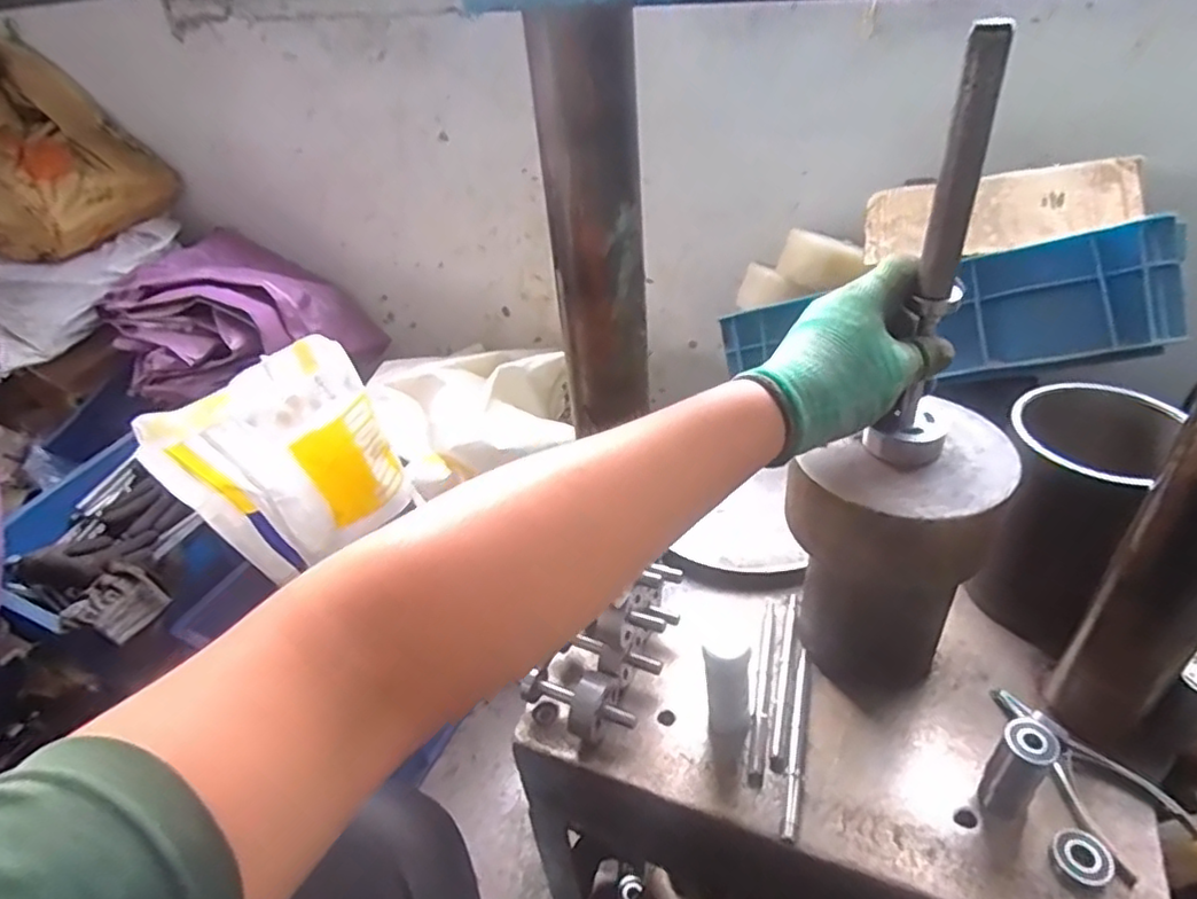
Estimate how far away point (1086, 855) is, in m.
0.459
